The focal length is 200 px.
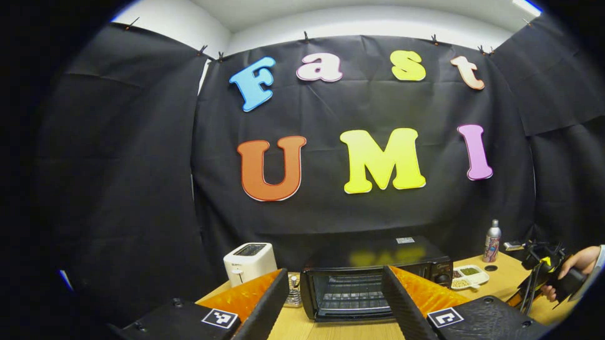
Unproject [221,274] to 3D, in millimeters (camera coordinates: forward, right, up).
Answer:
(789, -421, -555)

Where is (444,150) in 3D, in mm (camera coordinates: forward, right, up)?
(659, 570, 103)

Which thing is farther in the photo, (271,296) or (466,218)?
(466,218)

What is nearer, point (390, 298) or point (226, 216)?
point (390, 298)

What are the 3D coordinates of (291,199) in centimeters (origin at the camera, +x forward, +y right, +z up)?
(75.8, -4.5, -12.9)

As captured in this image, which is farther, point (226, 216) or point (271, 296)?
point (226, 216)

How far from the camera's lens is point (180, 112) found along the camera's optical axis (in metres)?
0.752

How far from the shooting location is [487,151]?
0.601 metres

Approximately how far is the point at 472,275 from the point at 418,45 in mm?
1279

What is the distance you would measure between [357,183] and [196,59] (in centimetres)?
111.0

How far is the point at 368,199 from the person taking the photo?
69.6cm

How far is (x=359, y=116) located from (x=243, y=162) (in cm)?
53.0

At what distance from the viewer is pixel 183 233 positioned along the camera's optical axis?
2.313ft

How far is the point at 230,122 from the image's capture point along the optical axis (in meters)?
0.873

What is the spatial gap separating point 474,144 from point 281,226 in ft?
2.975

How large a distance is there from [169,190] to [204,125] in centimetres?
36.7

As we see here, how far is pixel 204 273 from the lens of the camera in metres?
0.727

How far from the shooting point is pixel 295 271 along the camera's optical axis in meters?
0.708

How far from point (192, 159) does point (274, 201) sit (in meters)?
0.453

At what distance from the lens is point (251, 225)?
0.773 metres

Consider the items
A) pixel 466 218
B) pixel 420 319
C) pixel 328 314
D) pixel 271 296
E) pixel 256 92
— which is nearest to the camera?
pixel 420 319

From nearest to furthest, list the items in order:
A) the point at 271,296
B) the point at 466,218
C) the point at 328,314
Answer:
the point at 271,296
the point at 328,314
the point at 466,218

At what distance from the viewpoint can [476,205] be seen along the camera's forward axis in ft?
1.901
